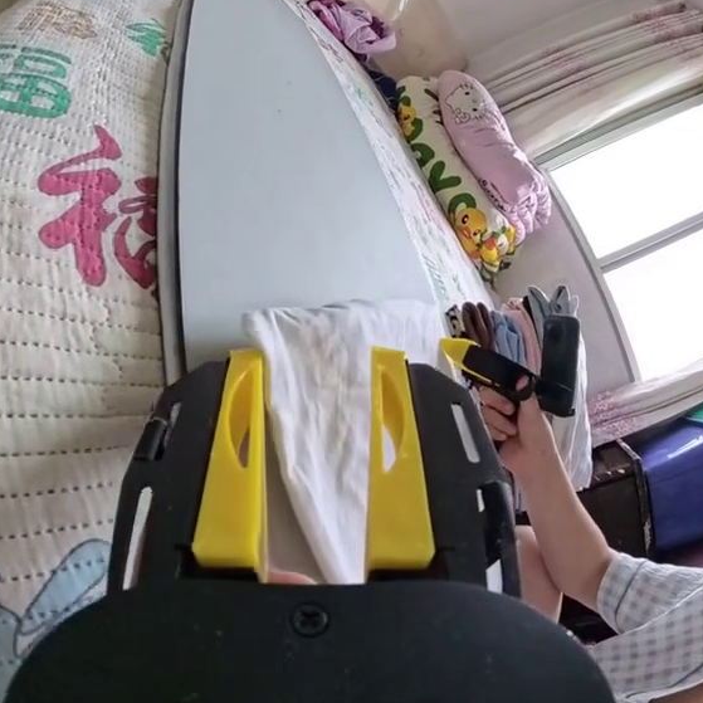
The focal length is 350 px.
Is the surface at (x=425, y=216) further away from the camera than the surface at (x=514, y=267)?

nope

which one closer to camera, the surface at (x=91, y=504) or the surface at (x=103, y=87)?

the surface at (x=91, y=504)

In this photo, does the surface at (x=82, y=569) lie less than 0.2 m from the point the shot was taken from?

yep

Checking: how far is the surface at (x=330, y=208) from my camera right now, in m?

about 0.450 m

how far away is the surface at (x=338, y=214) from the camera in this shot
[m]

about 0.465 m

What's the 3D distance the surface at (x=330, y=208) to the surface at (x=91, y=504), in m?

about 0.428 m

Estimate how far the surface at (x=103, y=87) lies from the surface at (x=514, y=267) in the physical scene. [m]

about 2.476 m

